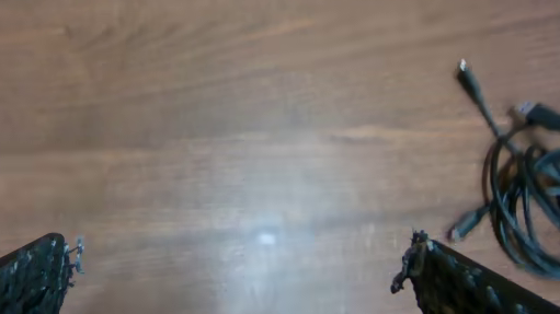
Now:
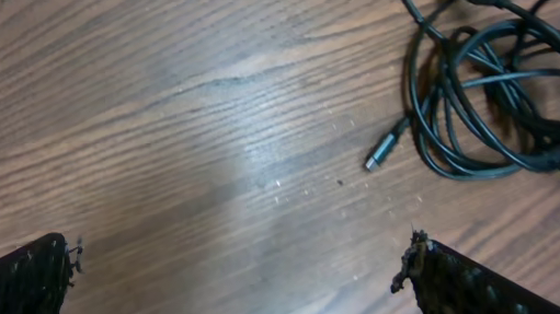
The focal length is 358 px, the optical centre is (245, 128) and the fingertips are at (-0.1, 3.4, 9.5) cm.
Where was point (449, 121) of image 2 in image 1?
[527, 219]
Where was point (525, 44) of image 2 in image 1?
out of view
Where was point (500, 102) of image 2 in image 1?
out of view
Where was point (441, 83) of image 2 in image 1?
[519, 183]
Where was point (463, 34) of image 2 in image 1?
[537, 151]
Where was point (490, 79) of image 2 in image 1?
out of view
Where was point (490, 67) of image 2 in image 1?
out of view
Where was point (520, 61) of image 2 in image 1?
out of view
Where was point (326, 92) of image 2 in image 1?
[418, 170]
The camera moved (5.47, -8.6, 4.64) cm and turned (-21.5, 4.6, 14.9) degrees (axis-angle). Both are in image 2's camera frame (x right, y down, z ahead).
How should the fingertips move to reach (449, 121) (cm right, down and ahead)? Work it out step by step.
Same point in image 1: (527, 219)
Lens distortion: small
With the camera's turn undone = (527, 219) rotated by (21.5, -4.6, -14.9) degrees = (483, 14)
Disparity in y = 14 - 121 = -107 px
Pixels from centre = 14 - 128 = -114 px
Depth = (focal length × move down - pixels from centre × move ahead) / disparity = (358 × (-8.6) - (-114) × 4.64) / (-107) = (-3078.8 - (-528.96)) / (-107) = -2549.84 / (-107) = 23.8 cm
Right of the camera = (x - centre x) × depth / focal length = (449 - 245) × 23.8 / 358 = 13.6 cm
Down from the camera = (y - centre y) × depth / focal length = (121 - 128) × 23.8 / 358 = -0.5 cm
From the fingertips = (right, down, depth) - fingertips = (13.6, -0.5, 23.8) - (-0.1, 3.4, 9.5) = (13.7, -3.9, 14.3) cm
Is that point where the fingertips would close? no
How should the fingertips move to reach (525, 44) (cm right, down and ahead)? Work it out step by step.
Same point in image 1: out of view, so can't triangulate
Estimated depth ≈ 23.7 cm
Right of the camera ≈ 18.8 cm
Down from the camera ≈ -5.7 cm
From the fingertips = (right, down, depth) - fingertips = (18.8, -5.7, 23.7) - (-0.1, 3.4, 9.5) = (18.9, -9.1, 14.2) cm
Is that point where the fingertips would close? no
